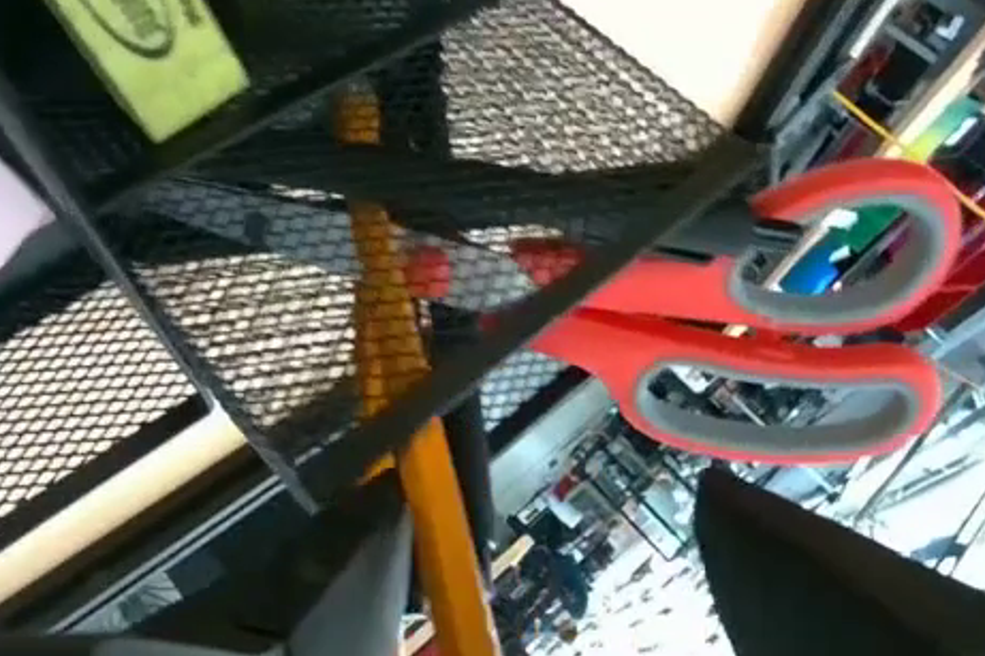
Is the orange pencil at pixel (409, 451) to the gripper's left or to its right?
Hmm, left.

